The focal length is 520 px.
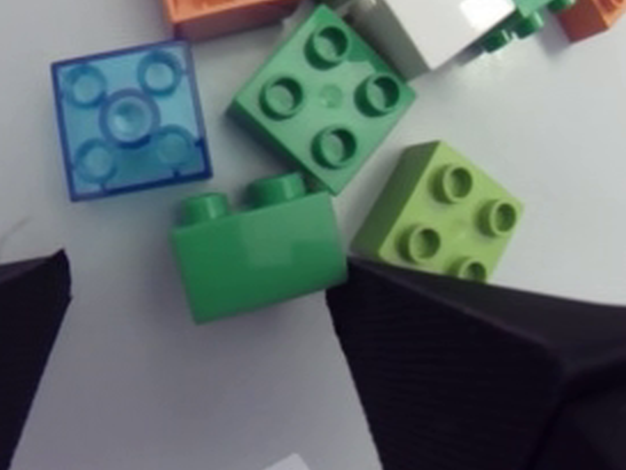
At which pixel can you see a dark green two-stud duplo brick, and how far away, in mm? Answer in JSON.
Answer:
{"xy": [260, 244], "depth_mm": 101}

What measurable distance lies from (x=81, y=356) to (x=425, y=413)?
0.088 metres

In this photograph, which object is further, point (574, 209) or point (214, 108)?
point (574, 209)

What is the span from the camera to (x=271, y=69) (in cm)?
10.8

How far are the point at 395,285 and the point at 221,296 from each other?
35 mm

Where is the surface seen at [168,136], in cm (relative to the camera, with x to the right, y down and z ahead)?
(-3.0, -2.1, 10.5)

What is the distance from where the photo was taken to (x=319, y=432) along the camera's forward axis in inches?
5.52

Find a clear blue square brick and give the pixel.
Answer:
[138,120]

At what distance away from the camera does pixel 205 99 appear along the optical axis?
12.3cm

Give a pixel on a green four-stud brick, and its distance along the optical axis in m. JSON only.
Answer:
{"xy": [322, 97], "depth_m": 0.112}

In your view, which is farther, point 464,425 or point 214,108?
point 214,108

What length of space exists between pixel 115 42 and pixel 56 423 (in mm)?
103

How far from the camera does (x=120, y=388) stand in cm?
12.5

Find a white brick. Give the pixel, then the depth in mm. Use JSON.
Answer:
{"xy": [448, 5], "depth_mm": 105}

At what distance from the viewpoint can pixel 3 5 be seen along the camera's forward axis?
4.22 inches

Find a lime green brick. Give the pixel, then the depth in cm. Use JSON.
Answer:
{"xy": [448, 207], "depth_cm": 12.3}

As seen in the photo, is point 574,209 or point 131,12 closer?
point 131,12

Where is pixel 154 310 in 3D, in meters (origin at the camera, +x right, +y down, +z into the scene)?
(-0.039, 0.020, 0.125)

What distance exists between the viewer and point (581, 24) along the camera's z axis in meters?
0.143

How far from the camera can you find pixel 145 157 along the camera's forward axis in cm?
10.4

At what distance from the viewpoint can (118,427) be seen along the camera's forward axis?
126 millimetres

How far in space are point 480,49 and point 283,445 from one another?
12.5cm
